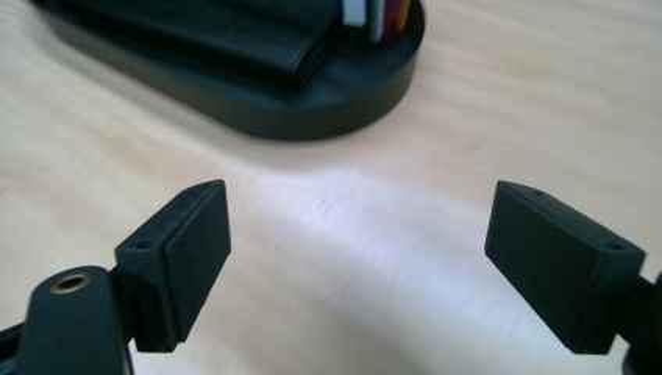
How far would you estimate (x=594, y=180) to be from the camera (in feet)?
0.58

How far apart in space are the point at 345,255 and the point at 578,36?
0.23m

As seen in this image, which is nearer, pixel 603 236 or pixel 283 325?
pixel 603 236

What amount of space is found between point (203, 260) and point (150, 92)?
0.17m

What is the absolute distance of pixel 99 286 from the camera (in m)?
0.06

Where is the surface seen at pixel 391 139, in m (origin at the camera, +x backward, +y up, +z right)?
(-0.191, 0.027, 0.034)

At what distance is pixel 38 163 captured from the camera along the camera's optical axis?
0.601ft

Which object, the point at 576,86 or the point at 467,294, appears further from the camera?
the point at 576,86

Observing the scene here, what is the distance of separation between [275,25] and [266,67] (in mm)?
32

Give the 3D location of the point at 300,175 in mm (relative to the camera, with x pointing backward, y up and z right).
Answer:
(-179, 6, -16)

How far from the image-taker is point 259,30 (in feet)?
0.68

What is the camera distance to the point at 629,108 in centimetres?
20.3

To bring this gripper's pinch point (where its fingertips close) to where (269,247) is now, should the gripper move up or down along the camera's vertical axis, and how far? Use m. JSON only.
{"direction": "down", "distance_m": 0.022}

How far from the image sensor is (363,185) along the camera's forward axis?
0.18 metres

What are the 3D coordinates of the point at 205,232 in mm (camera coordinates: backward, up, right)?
(-84, -11, -31)

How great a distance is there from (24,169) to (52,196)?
27mm

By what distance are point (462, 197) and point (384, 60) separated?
0.341ft

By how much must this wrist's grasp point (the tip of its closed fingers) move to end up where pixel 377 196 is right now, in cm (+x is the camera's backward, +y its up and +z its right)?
(-6.0, 0.2, 1.5)

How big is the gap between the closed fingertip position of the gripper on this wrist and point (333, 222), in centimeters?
5.4

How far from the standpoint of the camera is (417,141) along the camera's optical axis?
0.624 ft

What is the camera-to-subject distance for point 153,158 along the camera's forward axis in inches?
7.27

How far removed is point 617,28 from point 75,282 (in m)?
0.34

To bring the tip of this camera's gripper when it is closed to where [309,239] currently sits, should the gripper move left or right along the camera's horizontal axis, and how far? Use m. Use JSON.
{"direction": "left", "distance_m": 0.018}

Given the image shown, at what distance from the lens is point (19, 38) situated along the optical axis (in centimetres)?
23.5

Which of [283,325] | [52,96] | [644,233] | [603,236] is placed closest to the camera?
[603,236]

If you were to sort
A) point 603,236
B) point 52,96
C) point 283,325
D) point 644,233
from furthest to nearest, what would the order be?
point 52,96 → point 644,233 → point 283,325 → point 603,236

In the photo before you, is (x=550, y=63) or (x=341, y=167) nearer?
(x=341, y=167)
